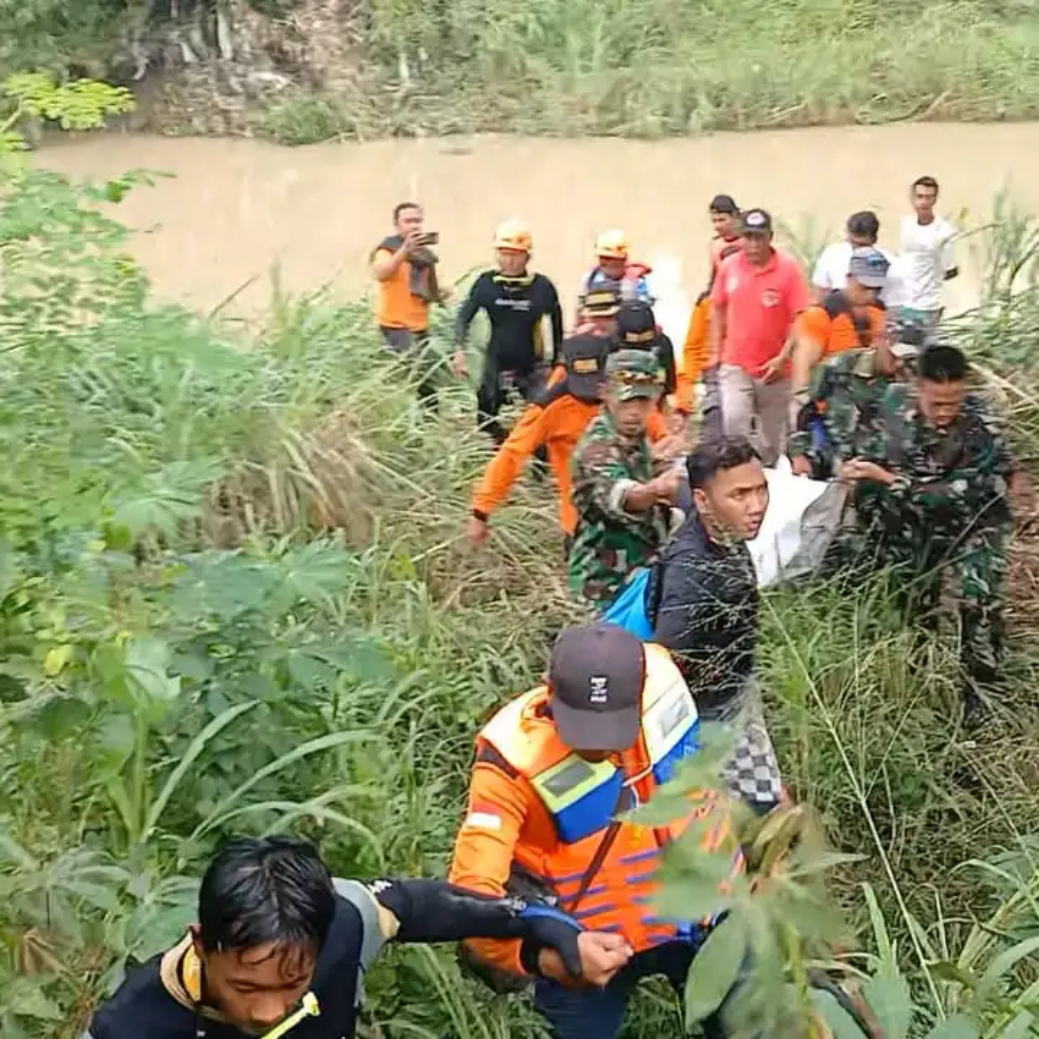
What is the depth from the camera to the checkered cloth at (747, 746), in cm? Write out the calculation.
Opposite edges: (735, 695), (765, 814)
Actual size across the line of sight ≈ 21.3 cm
Size in the image = sqrt((765 - 735)^2 + (814 - 695)^2) = 123 px
Focal length ≈ 1570 px
Distance = focal length * actual size / size in the image = 1570 * 21.3 / 123 = 271.9 cm
